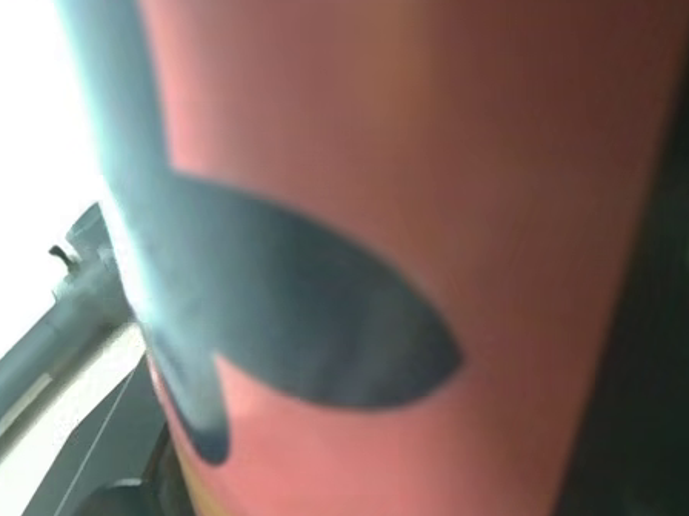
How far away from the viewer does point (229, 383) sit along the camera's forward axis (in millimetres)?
56

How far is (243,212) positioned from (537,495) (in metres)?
0.04

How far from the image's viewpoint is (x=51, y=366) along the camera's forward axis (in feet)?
1.08

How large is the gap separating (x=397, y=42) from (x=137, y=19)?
1.8 centimetres

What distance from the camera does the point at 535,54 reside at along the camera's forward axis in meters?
0.04

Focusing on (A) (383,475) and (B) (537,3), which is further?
(A) (383,475)

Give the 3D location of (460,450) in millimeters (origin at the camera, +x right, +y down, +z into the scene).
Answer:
(10, 16, 51)

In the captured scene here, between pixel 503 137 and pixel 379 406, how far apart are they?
2.5 centimetres

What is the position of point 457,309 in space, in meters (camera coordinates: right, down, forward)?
(0.008, 0.004, 0.044)

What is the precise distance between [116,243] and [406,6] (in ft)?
0.12

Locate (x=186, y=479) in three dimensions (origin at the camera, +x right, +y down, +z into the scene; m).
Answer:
(-0.017, 0.024, 0.066)

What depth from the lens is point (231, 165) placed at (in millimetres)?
44

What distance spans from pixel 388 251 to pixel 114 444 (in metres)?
0.04

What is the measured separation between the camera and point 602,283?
0.04 meters

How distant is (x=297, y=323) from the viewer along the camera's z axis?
0.05m

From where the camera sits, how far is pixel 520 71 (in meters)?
0.04

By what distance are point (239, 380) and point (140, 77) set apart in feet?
0.09

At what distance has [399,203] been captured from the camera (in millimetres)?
42

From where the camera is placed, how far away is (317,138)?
0.04m
